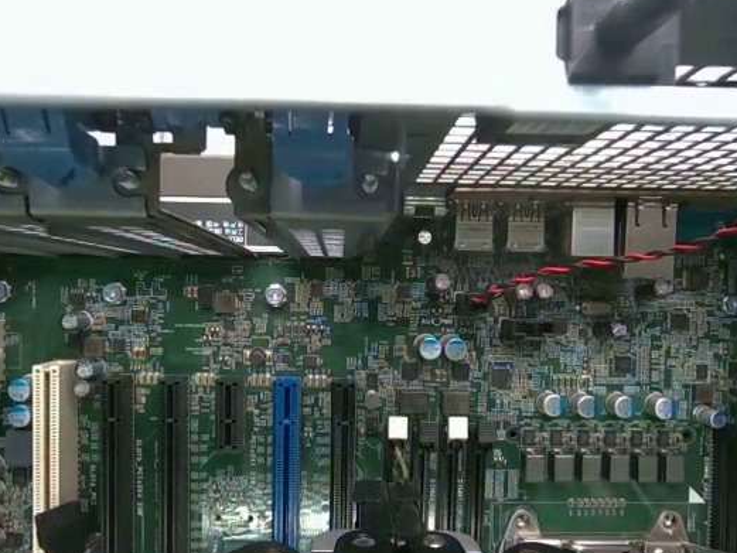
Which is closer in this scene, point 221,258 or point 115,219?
point 115,219

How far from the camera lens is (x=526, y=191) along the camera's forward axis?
6.88 inches

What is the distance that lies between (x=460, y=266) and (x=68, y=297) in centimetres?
14.4

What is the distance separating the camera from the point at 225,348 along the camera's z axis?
203mm

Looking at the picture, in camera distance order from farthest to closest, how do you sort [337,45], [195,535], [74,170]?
[195,535], [74,170], [337,45]

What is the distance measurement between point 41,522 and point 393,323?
0.448 ft

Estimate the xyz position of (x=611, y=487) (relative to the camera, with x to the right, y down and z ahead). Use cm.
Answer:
(9.2, 8.0, 20.8)

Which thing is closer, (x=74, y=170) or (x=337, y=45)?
(x=337, y=45)

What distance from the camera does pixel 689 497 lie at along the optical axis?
8.23 inches

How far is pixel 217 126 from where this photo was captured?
93 mm

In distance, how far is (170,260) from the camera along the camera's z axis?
7.99 inches

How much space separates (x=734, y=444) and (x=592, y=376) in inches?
2.22

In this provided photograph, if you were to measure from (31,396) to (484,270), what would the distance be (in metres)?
0.170

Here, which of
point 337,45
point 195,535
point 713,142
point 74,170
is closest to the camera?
point 337,45

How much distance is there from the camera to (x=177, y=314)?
202 mm

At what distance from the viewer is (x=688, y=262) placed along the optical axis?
21.3 cm

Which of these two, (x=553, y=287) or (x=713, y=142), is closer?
(x=713, y=142)

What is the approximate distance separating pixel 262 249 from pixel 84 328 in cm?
7.2

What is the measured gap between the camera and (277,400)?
7.62 inches

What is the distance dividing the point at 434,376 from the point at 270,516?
0.263ft

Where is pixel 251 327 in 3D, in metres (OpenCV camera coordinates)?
(-0.043, 0.019, 0.203)

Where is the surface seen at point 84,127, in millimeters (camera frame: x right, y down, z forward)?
(-44, -23, 86)

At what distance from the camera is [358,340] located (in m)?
0.205
